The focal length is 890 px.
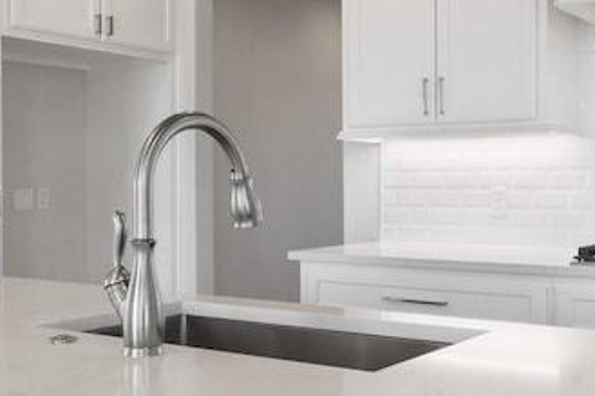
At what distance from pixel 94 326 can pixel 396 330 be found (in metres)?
0.58

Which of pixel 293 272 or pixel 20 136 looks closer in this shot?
pixel 20 136

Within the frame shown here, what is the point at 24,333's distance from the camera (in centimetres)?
156

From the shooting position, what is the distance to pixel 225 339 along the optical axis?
6.01ft

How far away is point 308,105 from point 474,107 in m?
3.46

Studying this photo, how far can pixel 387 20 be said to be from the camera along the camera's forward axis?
3.46 metres

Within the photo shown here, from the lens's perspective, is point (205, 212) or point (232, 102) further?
point (232, 102)

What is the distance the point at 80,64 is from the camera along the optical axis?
15.7 ft

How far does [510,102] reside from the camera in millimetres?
3149

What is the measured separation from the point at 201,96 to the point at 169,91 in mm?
166

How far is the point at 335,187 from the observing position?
6.86 metres

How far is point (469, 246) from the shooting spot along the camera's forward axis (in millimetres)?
3502

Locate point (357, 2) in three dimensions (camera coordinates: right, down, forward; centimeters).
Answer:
(24, -78, 354)

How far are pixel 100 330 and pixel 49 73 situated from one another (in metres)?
3.31

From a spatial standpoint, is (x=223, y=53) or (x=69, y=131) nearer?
(x=69, y=131)

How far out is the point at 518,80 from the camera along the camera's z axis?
3.14 metres

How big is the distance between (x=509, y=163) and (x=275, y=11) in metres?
3.16

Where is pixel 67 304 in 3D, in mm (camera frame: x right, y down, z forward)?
(-473, 221, 1899)

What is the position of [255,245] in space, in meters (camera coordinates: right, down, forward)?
(-0.28, 0.32, 6.11)

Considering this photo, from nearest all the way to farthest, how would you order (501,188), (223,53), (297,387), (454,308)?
(297,387) → (454,308) → (501,188) → (223,53)

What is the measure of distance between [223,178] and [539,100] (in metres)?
3.14

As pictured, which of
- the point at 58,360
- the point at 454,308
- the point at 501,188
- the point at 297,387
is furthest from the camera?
the point at 501,188

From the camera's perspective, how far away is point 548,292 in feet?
9.12
